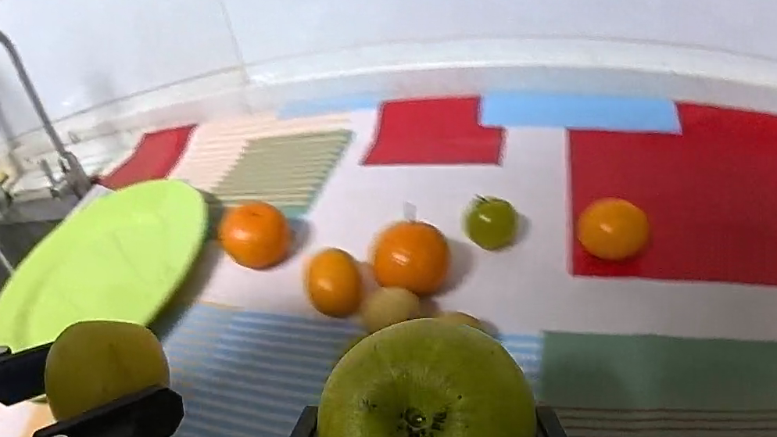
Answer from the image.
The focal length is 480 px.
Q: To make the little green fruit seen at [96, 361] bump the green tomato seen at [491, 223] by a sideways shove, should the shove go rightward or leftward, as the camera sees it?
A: rightward
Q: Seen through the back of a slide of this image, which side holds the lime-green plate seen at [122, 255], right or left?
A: right
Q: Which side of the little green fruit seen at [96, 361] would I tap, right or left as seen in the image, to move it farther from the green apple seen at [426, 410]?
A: right
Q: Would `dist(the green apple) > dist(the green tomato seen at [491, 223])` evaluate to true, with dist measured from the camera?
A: no
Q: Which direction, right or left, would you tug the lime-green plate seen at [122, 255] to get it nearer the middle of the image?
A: right
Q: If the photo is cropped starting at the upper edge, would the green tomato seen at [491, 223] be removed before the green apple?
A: yes
